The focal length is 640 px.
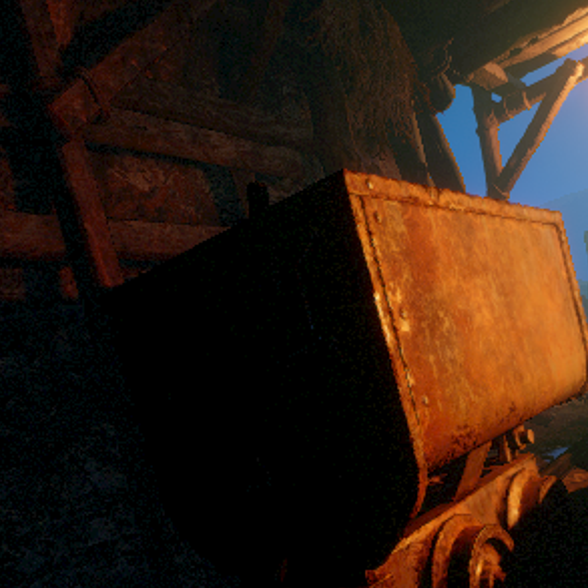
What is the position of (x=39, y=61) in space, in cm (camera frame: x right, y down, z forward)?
(-130, -116, 396)

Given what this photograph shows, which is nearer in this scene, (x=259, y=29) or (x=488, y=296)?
(x=488, y=296)

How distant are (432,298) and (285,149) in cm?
411

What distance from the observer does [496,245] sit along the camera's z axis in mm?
2097

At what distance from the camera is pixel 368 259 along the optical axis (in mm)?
1518

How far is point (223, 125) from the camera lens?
5184mm

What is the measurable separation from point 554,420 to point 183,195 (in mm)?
4591

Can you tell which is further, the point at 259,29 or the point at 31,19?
the point at 259,29

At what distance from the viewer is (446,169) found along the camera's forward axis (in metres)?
8.01

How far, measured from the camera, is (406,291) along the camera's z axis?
1601 millimetres

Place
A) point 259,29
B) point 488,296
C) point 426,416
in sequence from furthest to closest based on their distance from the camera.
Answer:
point 259,29
point 488,296
point 426,416

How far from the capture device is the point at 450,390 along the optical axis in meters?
1.63

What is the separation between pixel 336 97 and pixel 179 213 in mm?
1833

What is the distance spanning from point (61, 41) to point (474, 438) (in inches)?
144

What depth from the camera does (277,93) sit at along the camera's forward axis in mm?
6344

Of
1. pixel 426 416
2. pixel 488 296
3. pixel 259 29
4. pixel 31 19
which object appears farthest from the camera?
pixel 259 29

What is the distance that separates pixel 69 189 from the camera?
12.7 ft

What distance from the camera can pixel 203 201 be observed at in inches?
212

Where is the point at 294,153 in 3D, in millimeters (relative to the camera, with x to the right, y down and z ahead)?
(48, -1093, 5693)

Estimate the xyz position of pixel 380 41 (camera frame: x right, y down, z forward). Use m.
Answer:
(0.78, -2.04, 5.87)

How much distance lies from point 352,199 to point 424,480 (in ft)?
2.21

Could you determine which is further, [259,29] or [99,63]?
[259,29]

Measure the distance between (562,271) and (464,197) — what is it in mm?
821
